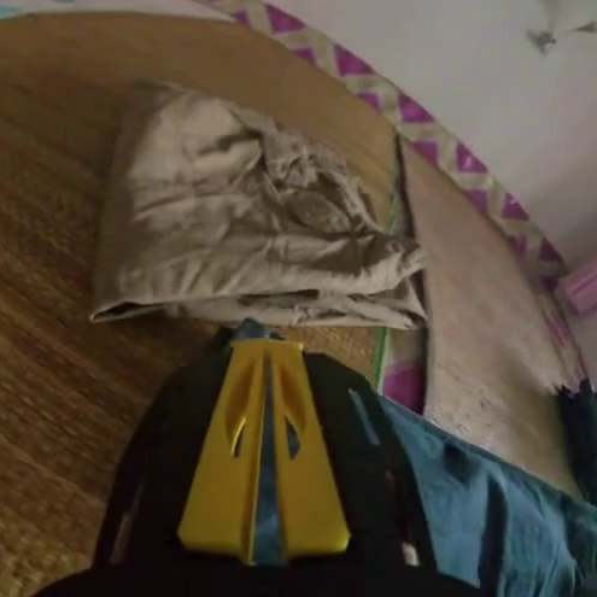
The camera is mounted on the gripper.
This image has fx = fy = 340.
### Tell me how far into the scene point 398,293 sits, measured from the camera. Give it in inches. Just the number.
20.2

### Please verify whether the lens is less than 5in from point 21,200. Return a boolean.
false

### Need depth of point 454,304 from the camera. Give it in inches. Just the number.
30.2

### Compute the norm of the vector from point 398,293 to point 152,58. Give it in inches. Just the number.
30.0

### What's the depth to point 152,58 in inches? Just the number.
26.0

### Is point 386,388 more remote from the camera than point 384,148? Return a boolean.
false

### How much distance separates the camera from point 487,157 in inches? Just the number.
71.8

